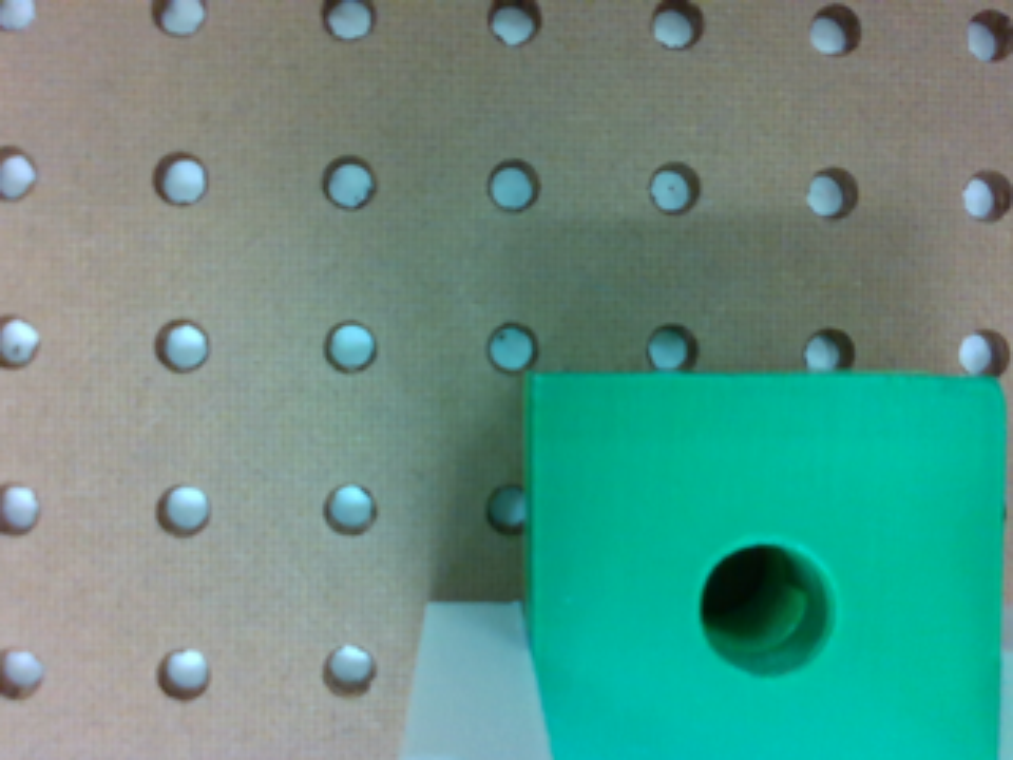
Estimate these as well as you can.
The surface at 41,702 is 0.0 cm above the tabletop.
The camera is 15.2 cm above the tabletop.
